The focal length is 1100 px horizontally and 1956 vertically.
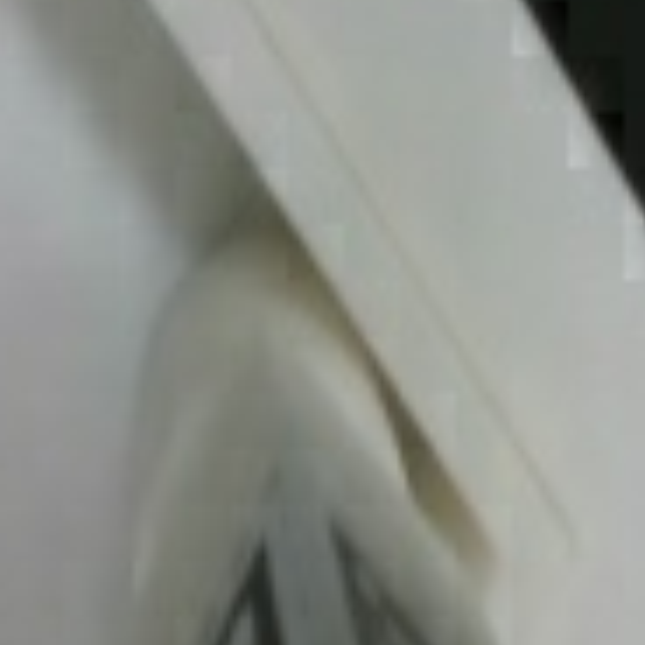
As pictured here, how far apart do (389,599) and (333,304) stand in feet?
0.140

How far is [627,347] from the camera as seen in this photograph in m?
0.127

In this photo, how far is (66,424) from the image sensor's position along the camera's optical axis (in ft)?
0.481

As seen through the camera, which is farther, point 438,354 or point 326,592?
point 438,354

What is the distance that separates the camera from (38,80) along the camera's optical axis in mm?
138

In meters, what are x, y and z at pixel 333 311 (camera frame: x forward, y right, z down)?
(0.134, 0.001, -0.001)

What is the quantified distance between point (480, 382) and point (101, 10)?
0.054 meters

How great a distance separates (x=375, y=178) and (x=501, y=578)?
0.032 m

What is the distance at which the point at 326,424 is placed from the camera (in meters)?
0.110

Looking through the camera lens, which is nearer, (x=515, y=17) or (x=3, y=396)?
(x=515, y=17)

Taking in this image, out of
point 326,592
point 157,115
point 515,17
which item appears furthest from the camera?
point 157,115

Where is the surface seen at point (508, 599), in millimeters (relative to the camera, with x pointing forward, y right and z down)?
(131, 22, 18)

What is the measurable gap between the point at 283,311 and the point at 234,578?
0.108 feet

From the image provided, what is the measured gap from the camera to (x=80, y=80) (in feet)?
0.454

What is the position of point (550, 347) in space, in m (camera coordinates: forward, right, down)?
(0.126, 0.026, 0.002)

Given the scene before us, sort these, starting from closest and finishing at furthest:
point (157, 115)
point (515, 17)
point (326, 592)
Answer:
point (326, 592) < point (515, 17) < point (157, 115)

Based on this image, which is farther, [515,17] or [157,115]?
[157,115]

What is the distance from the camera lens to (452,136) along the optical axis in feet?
0.393

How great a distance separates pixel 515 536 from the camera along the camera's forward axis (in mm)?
130

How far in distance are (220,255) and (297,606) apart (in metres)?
0.060

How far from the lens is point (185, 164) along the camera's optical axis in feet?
0.466

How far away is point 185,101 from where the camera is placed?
141 mm

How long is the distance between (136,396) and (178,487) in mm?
30
